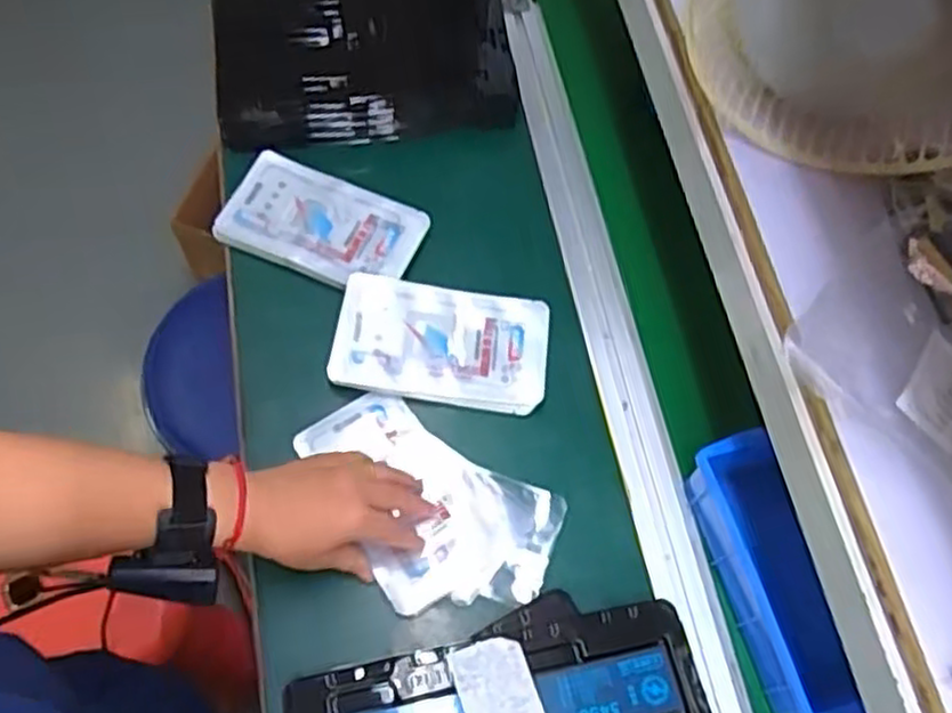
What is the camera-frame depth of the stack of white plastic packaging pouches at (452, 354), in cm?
68.6
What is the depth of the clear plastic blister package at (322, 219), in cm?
73.1
